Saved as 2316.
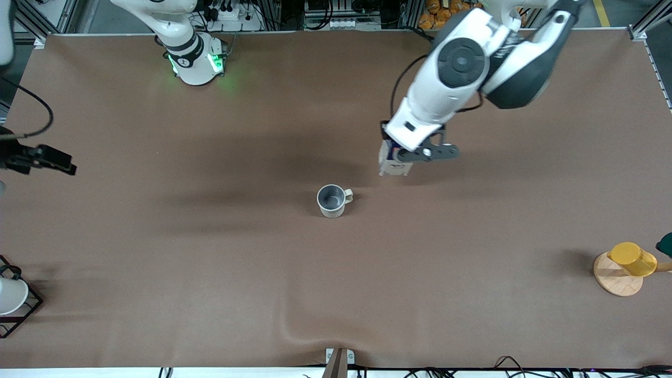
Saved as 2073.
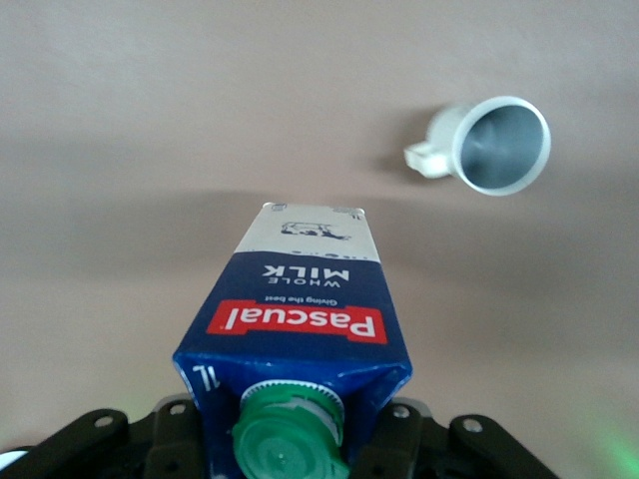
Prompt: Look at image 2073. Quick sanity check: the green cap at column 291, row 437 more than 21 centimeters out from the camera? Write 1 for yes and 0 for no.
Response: 0

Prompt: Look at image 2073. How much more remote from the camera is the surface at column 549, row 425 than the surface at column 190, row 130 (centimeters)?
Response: 16.6 centimeters

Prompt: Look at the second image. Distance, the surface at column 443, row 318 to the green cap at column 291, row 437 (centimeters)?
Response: 44.0 centimeters

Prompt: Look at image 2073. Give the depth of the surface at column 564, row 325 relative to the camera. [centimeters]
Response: 51.7 centimeters

